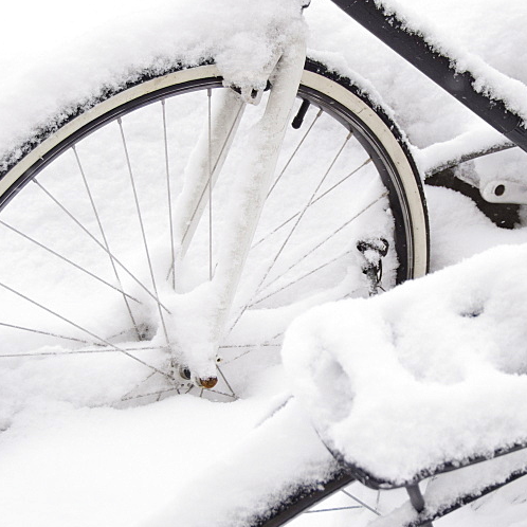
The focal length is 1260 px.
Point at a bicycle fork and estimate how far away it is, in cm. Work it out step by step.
Position in the image: (246, 213)
Edge pixels: (185, 375), (303, 38)
Apparent size = √((303 − 185)² + (375 − 38)²) = 357 px
Real size ≈ 39.0 cm
Distance from the camera = focal length × real size / apparent size = 1260 × 39.0 / 357 = 137.6 cm
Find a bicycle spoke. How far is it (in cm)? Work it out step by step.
Position in the image: (141, 225)
Edge pixels: (120, 120), (166, 340)
Apparent size = √((166 − 120)² + (340 − 120)²) = 225 px
Real size ≈ 26.3 cm
Distance from the camera = focal length × real size / apparent size = 1260 × 26.3 / 225 = 147.3 cm
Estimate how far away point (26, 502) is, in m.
1.36
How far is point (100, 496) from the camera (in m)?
1.37
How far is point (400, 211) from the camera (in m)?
1.59
